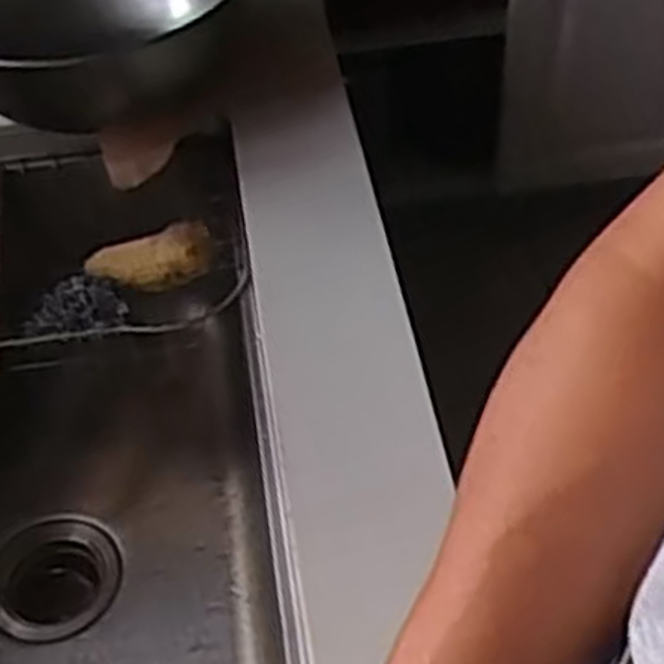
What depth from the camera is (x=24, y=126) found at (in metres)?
0.913

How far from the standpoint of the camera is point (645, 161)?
1.956m

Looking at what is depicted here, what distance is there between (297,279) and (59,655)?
335 millimetres

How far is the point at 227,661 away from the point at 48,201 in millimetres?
399

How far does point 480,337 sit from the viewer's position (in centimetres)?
168.7

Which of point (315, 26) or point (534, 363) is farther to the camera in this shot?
point (315, 26)

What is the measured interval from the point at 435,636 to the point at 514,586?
0.030 meters

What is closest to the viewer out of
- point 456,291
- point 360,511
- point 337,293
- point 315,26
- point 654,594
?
point 654,594

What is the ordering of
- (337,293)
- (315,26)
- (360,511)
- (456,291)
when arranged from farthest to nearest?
(456,291)
(315,26)
(337,293)
(360,511)

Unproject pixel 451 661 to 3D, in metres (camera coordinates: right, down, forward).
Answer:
(0.038, 0.104, 0.351)

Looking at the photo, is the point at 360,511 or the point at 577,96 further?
the point at 577,96

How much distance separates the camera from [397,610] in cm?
63.9

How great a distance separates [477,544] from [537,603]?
2.6 centimetres

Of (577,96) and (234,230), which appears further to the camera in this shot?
(577,96)

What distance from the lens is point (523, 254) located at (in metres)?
1.765

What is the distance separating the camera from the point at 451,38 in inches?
65.51

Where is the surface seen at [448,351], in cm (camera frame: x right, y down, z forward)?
(17.7, 2.9, 167.1)

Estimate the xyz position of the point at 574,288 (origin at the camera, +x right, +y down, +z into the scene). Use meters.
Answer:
(0.083, -0.015, 0.377)

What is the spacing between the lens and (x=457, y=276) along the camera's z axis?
174.3 centimetres

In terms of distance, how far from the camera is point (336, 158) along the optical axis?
3.011 feet

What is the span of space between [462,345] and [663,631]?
1.337 m

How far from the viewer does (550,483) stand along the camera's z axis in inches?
14.07

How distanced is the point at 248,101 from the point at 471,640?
2.172 feet
